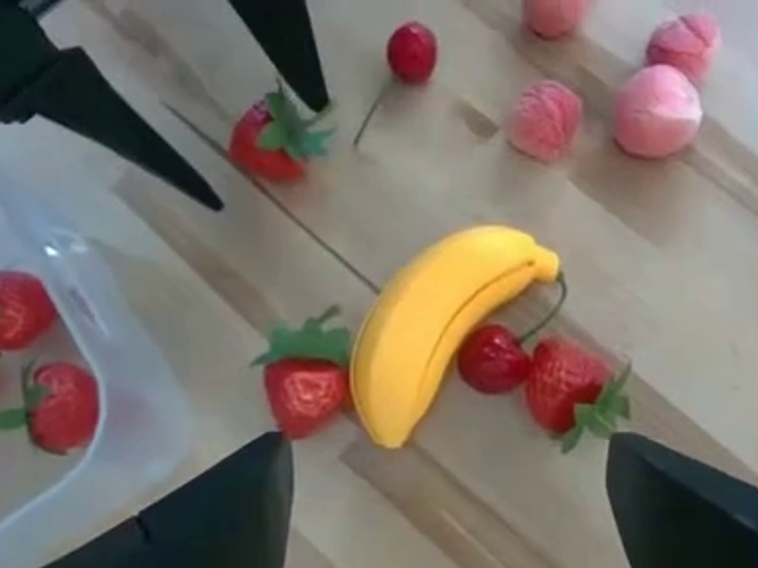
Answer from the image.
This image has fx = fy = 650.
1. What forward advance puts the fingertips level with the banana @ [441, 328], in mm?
Something like 118 mm.
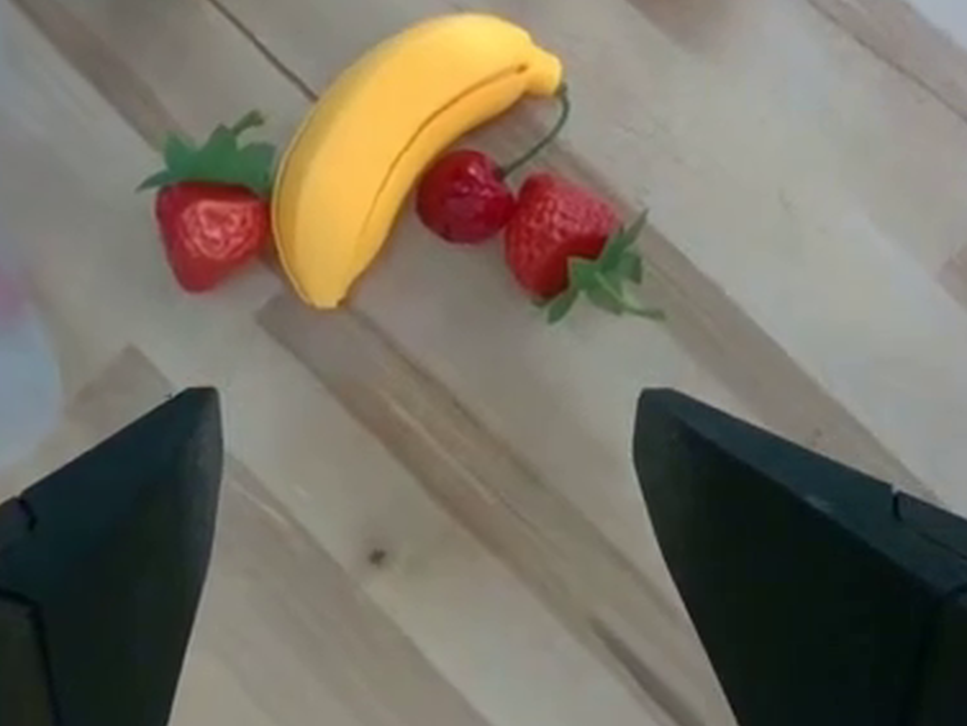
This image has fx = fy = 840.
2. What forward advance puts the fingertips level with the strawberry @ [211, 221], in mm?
Something like 116 mm.
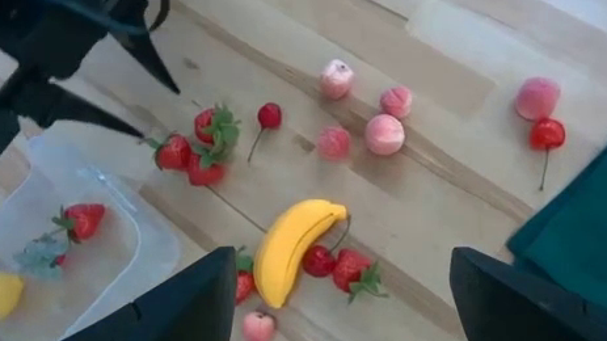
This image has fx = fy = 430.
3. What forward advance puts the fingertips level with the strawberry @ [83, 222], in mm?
Something like 250 mm.
